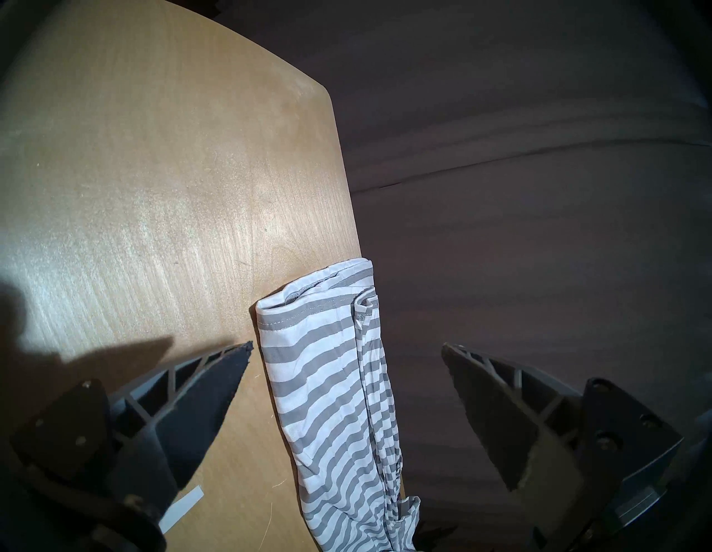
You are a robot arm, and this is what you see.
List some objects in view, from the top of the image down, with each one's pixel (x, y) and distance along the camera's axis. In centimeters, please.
- gray white striped cloth: [323, 353]; 30.2 cm
- white paper strip: [178, 509]; 13.5 cm

